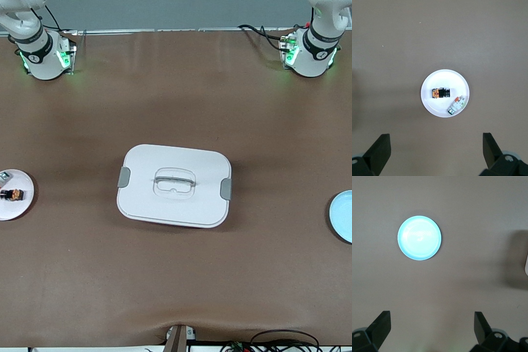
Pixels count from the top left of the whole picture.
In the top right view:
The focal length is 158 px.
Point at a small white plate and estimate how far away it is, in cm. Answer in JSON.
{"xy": [433, 107], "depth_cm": 61.1}
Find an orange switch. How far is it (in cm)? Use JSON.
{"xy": [441, 92], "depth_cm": 58.2}
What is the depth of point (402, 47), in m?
0.59
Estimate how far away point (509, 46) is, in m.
0.61
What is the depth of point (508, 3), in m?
0.60
